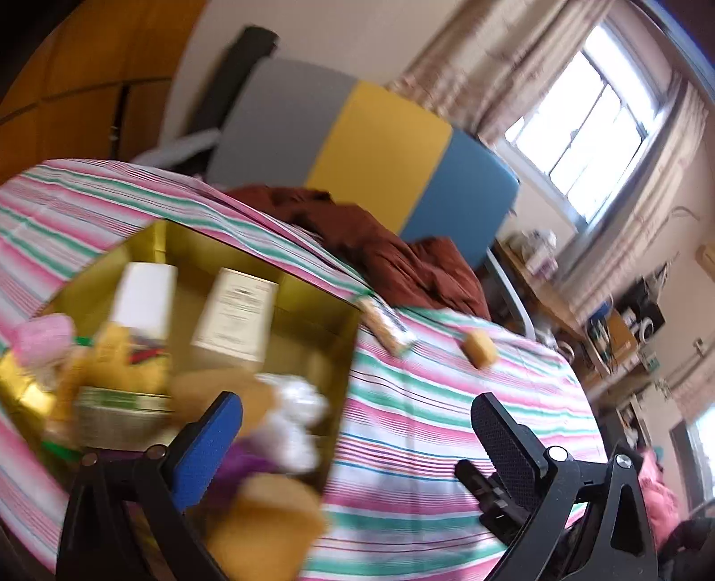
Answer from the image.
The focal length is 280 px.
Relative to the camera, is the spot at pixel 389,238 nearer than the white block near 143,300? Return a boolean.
false

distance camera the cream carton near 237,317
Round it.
22 cm

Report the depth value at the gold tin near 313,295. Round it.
30 cm

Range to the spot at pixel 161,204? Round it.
35 cm

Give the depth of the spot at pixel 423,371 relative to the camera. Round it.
36 cm

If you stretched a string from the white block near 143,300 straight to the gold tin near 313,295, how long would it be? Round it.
18 cm

